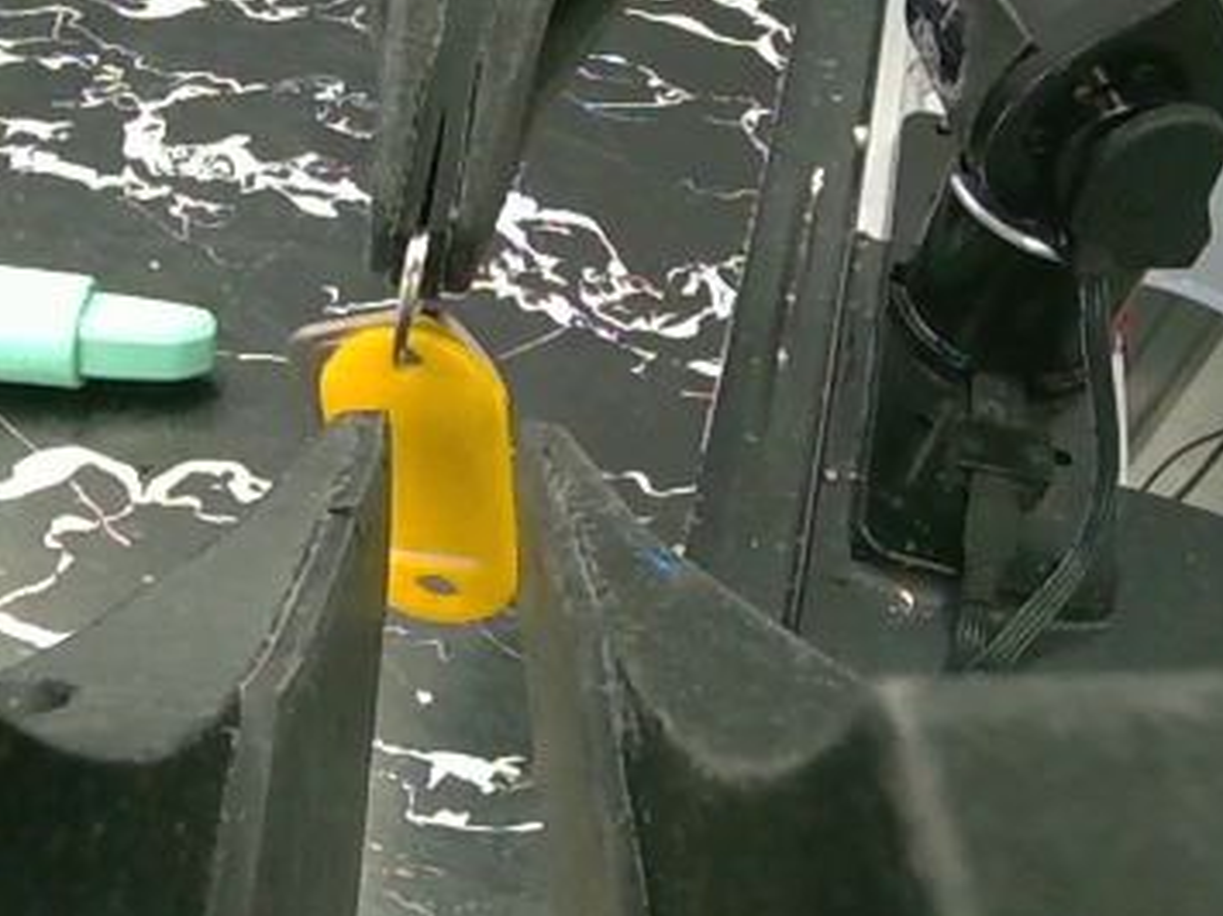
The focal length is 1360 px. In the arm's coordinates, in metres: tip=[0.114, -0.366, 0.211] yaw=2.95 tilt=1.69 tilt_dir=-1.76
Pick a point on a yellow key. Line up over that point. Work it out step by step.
Yellow key: pixel (442, 401)
Going straight down, the gripper lands at: (444, 506)
Gap right in the picture ~ -0.001 m
Gap up in the picture ~ 0.006 m
Picture right, in the arm's axes = (cos(yaw), sin(yaw)) = (cos(2.95), sin(2.95)) = (-0.982, 0.190)
Picture up, in the arm's axes = (-sin(yaw), cos(yaw)) = (-0.190, -0.982)
Move = gap right * picture right + gap up * picture up = -0.001 * (-0.982, 0.190) + 0.006 * (-0.190, -0.982) = (0.000, -0.006) m
Goal = tip + move = (0.114, -0.366) + (0.000, -0.006) = (0.114, -0.372) m
Distance to move = sqrt(0.000**2 + (-0.006)**2) = 0.006 m
Lined up before the move (within 0.02 m)? 0.006 < 0.02, so yes
